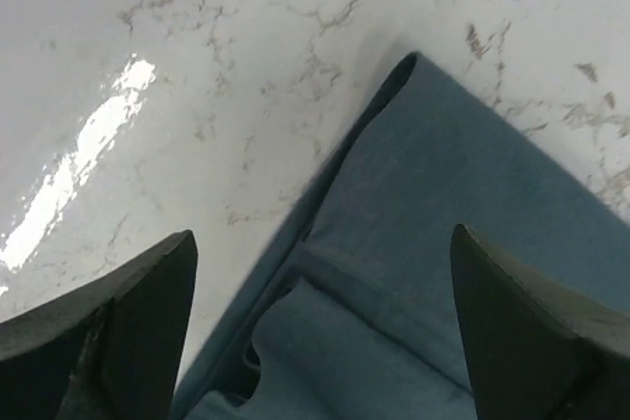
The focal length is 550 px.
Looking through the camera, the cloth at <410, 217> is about 0.257 m away.
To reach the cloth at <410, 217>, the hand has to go right.
